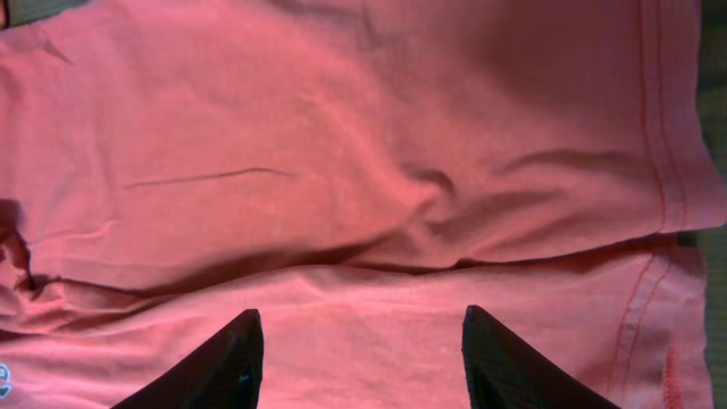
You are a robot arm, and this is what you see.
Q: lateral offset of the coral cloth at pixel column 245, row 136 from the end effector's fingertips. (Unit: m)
0.069 m left.
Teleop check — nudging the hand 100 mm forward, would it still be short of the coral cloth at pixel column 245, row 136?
Yes.
